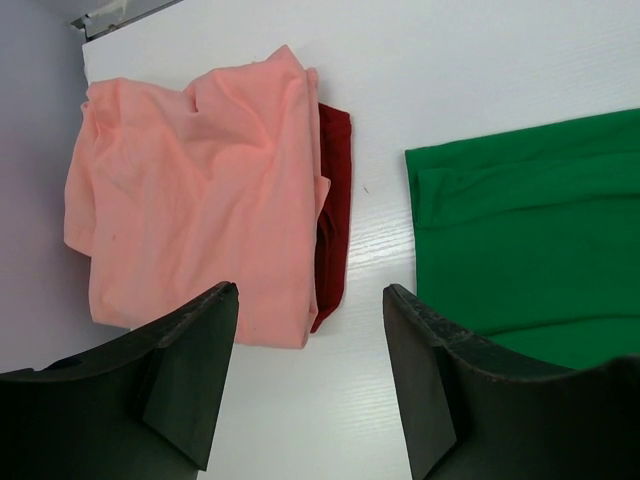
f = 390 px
Input: Find the depth of point (378, 77).
Output: Roughly 0.350 m
Input: How far is point (239, 282) located from point (378, 77)?
Output: Roughly 0.219 m
Input: Which sits in front relative to the camera, point (251, 444) or point (239, 282)?
Output: Point (239, 282)
Input: Depth reading at point (40, 278)?
Output: Roughly 0.370 m
Input: what depth is point (7, 135) at
Output: Roughly 0.369 m
Input: Which is nearer in depth, point (560, 252) or point (96, 133)?
Output: Point (560, 252)
Input: How far from point (7, 135) is point (560, 252)?
Output: Roughly 0.506 m
